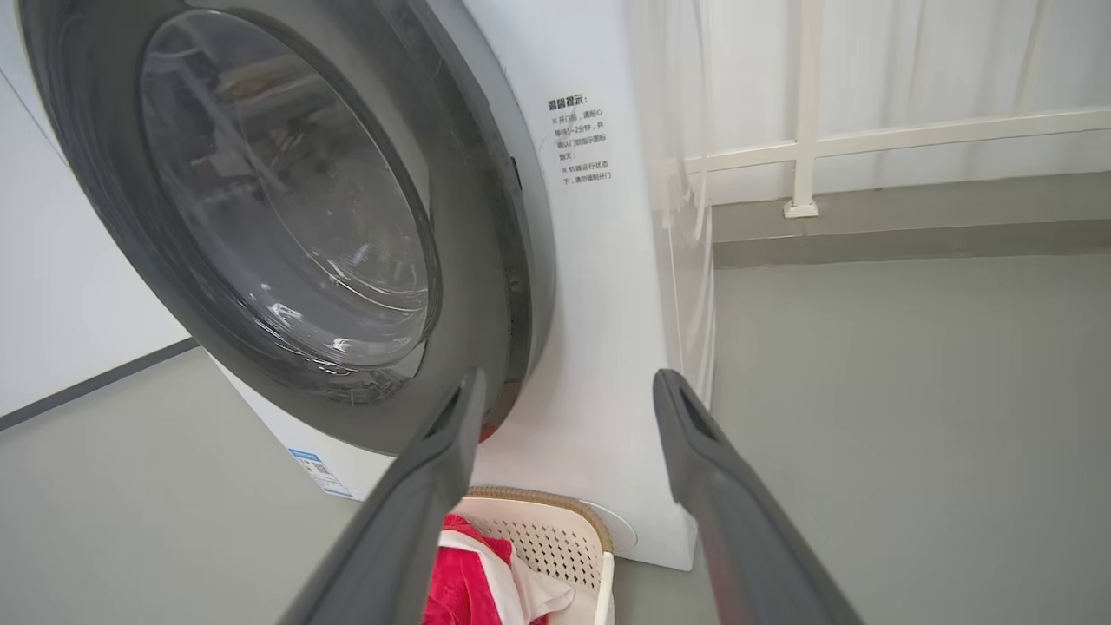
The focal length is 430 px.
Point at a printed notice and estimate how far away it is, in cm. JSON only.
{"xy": [580, 140], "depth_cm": 23.9}
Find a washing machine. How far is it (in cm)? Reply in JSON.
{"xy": [461, 224], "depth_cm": 24.9}
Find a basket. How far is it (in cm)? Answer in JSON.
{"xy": [553, 528], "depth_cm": 45.9}
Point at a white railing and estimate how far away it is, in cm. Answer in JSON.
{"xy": [950, 135], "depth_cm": 83.9}
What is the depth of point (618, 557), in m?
0.504
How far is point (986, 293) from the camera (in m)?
0.712
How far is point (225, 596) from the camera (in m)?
0.603
